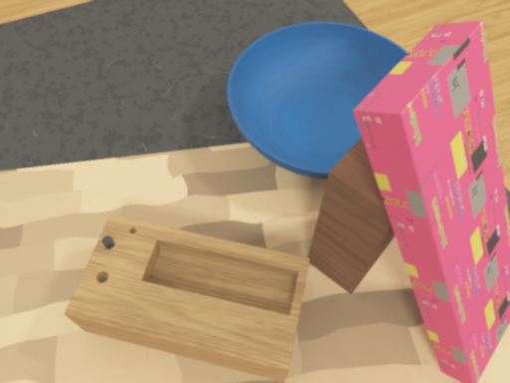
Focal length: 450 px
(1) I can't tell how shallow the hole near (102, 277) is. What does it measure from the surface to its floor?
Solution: 0.008 metres
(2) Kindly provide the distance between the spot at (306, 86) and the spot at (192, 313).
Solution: 0.282 metres
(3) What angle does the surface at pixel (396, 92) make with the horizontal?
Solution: 32 degrees
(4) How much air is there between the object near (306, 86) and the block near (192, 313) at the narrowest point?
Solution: 0.075 metres
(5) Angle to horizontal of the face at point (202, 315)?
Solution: 0 degrees
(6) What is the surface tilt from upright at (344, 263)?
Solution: 0 degrees
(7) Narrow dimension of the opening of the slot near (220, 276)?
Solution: 0.034 metres
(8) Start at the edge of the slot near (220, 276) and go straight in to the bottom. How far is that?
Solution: 0.018 metres
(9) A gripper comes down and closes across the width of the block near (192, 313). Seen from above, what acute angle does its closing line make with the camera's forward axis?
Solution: 13 degrees
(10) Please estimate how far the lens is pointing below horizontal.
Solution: 58 degrees
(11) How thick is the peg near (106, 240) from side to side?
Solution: 0.008 metres
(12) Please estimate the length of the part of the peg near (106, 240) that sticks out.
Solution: 0.008 metres
